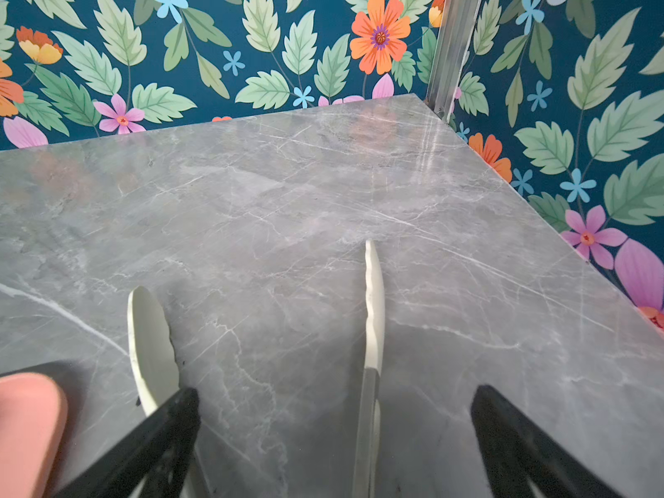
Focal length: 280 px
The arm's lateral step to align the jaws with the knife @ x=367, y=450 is 2 centimeters to the right.
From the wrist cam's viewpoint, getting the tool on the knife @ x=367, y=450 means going down.
